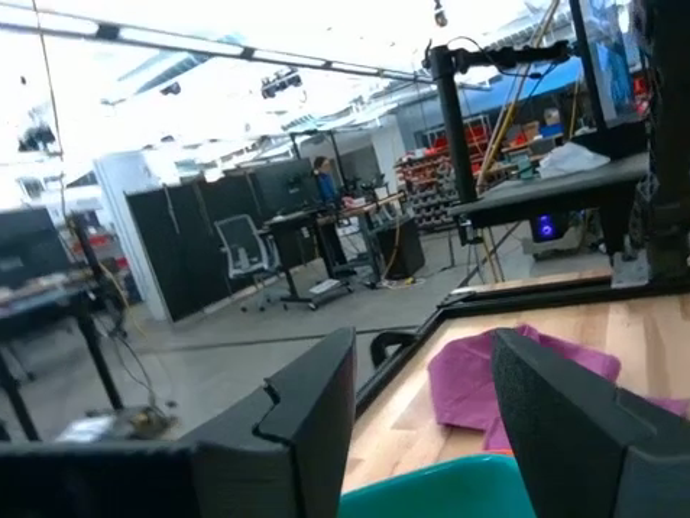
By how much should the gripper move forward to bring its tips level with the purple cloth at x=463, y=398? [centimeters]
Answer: 34.5 cm
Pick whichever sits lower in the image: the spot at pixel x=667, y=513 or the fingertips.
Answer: the spot at pixel x=667, y=513
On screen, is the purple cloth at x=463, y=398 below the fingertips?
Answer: yes
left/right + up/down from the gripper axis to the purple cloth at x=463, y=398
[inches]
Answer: 3.1 in right and 10.4 in down
